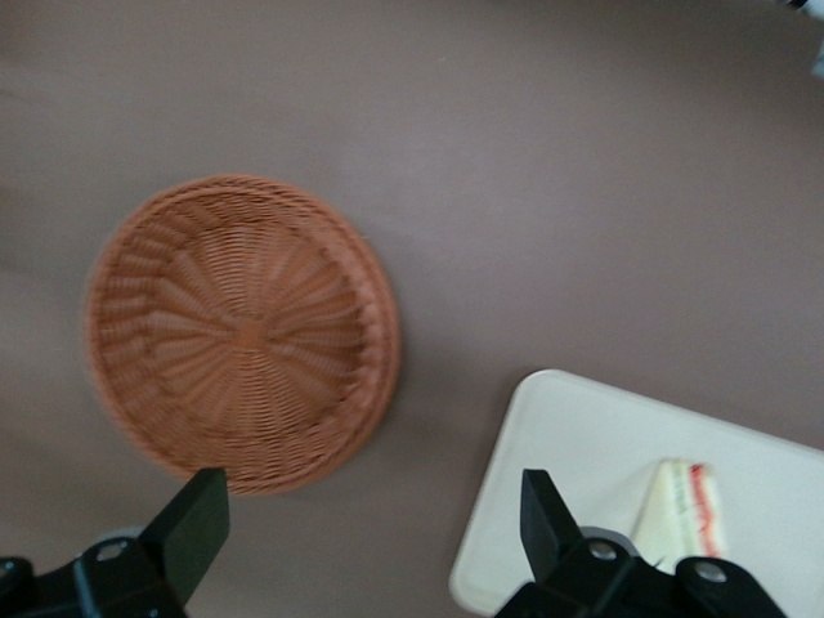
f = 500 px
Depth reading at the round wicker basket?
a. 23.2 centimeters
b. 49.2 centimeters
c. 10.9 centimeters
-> b
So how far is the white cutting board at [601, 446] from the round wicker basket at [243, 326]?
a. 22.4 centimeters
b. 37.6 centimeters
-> b
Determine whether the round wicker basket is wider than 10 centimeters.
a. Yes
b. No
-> a
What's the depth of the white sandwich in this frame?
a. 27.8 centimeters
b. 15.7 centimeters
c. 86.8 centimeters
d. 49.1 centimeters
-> d
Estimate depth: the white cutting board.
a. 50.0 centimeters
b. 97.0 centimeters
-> a
